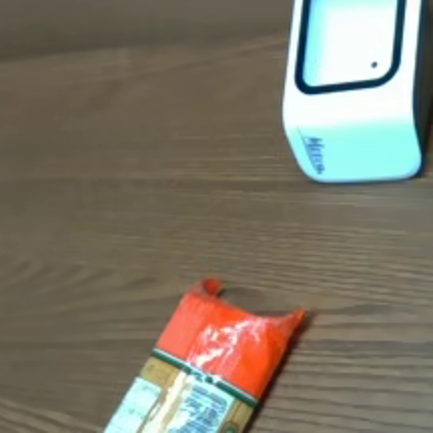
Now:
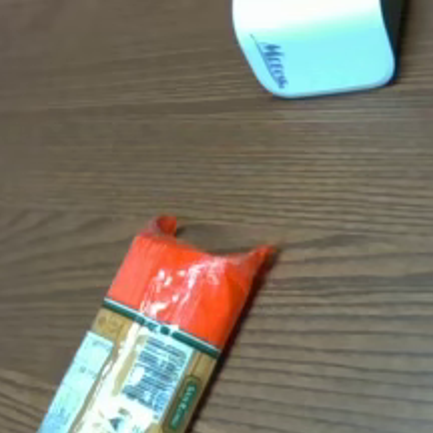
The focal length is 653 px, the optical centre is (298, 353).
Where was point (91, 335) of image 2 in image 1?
[140, 381]
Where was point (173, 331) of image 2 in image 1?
[216, 381]
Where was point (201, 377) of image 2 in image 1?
[239, 424]
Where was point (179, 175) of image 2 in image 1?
[222, 244]
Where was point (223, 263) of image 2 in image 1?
[265, 323]
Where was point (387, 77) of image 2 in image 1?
[414, 171]
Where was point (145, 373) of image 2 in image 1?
[189, 417]
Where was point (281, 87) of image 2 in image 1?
[319, 173]
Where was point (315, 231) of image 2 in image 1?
[346, 300]
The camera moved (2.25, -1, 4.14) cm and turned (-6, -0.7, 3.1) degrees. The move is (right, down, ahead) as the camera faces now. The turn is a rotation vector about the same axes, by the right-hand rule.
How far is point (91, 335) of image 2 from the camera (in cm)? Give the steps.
Match in image 1: (140, 381)
Lens distortion: small
Without the rotation = (140, 381) rotated by (6, 0.7, -3.1) degrees = (148, 321)
Shift in x = 148 - 91 = 57 px
Pixels from centre = 148 - 298 = -150 px
Depth = (focal length * move right - pixels from centre * move ahead) / shift = (653 * 2.25 - (-150) * 4.14) / 57 = (1469.25 - (-621)) / 57 = 2090.25 / 57 = 36.7 cm
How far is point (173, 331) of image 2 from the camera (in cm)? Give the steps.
Match in image 1: (216, 381)
Lens distortion: small
Without the rotation = (216, 381) rotated by (6, 0.7, -3.1) degrees = (224, 317)
Shift in x = 224 - 173 = 51 px
Pixels from centre = 224 - 298 = -74 px
Depth = (focal length * move right - pixels from centre * move ahead) / shift = (653 * 2.25 - (-74) * 4.14) / 51 = (1469.25 - (-306.36)) / 51 = 1775.61 / 51 = 34.8 cm
